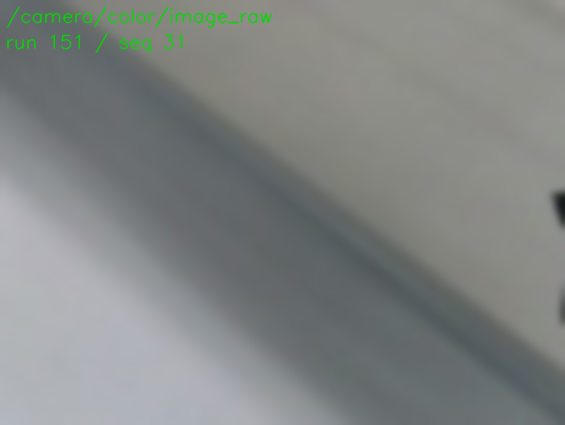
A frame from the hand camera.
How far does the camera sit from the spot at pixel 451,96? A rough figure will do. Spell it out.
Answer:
three hundred thirty-three millimetres
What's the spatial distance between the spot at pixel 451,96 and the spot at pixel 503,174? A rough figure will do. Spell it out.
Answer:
thirty-four millimetres
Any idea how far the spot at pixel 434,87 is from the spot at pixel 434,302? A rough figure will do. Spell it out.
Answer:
eighty-one millimetres
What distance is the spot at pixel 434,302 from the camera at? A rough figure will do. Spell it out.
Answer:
two hundred ninety millimetres
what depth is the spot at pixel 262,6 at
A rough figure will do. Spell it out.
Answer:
three hundred forty-nine millimetres
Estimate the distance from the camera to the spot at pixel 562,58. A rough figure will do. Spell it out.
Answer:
three hundred fifty-two millimetres
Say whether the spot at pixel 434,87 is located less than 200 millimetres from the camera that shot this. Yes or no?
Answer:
no
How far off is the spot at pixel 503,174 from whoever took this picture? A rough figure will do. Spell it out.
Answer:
three hundred fifteen millimetres
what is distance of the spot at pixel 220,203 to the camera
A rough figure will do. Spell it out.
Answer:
three hundred nine millimetres
